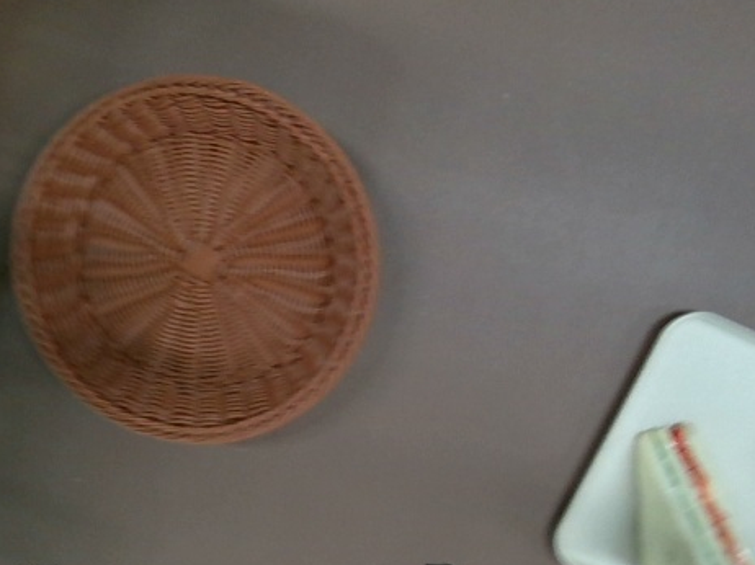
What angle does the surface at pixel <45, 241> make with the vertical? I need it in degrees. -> about 36°
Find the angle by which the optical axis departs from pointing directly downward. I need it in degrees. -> about 7°
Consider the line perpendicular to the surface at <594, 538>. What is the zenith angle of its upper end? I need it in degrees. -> about 1°
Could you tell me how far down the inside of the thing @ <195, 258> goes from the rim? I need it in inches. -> about 1.5 inches
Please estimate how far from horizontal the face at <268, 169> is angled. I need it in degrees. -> about 2°
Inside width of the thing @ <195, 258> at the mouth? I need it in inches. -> about 10.8 inches
